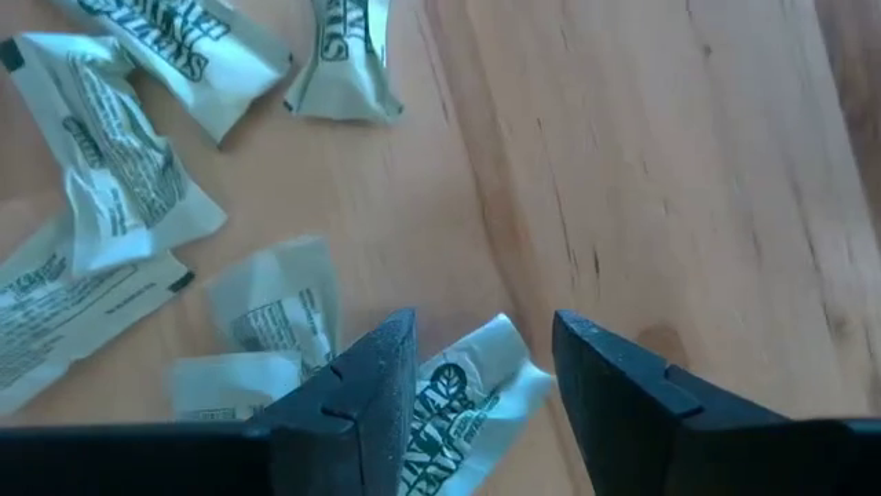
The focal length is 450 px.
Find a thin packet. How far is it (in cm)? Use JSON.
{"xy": [142, 207], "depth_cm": 10.2}
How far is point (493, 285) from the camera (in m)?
0.112
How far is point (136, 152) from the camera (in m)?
0.102
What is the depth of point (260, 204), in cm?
11.0
